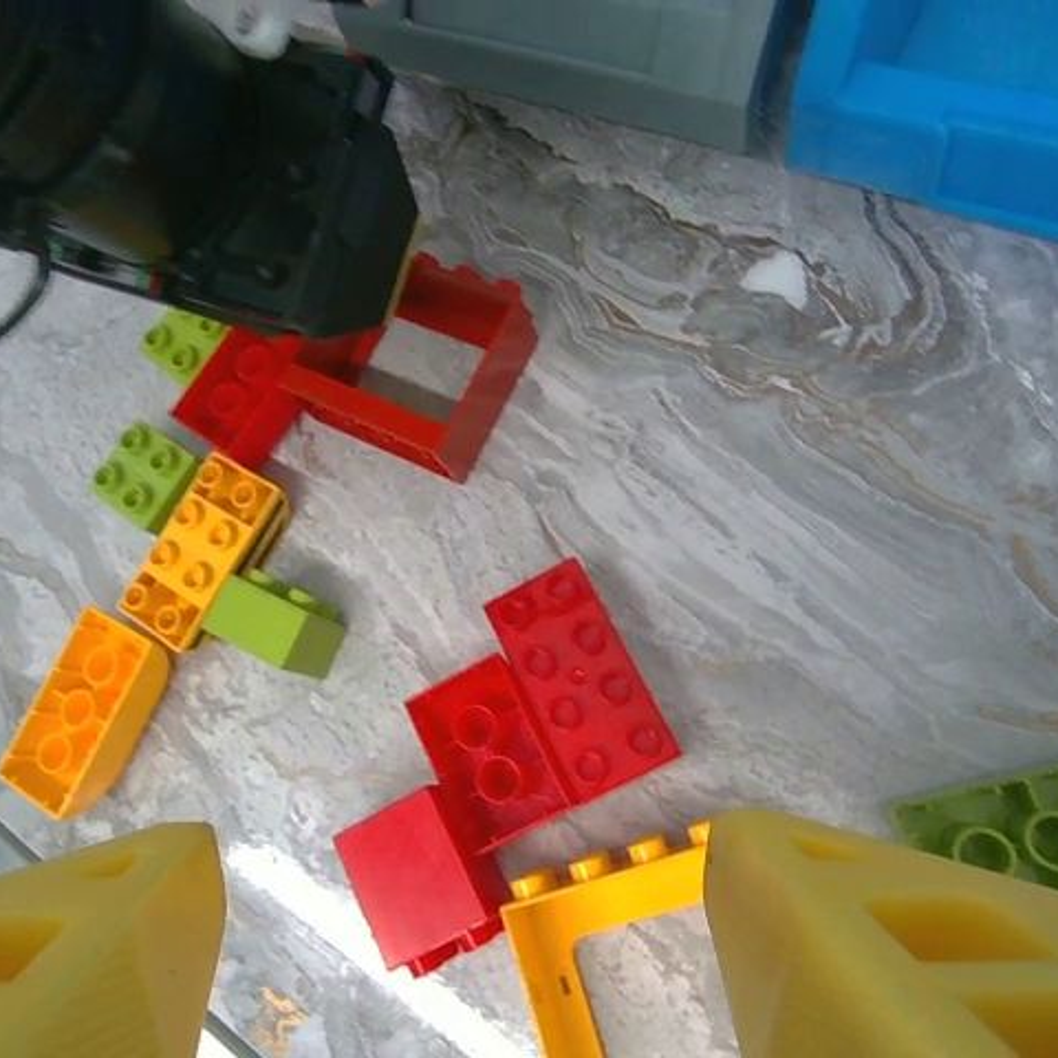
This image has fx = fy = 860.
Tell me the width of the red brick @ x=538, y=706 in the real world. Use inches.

Maybe 1.2 in.

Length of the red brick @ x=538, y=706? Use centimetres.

6.1 cm end to end.

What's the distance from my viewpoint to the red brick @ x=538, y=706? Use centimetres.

It's roughly 24.3 cm from the lens.

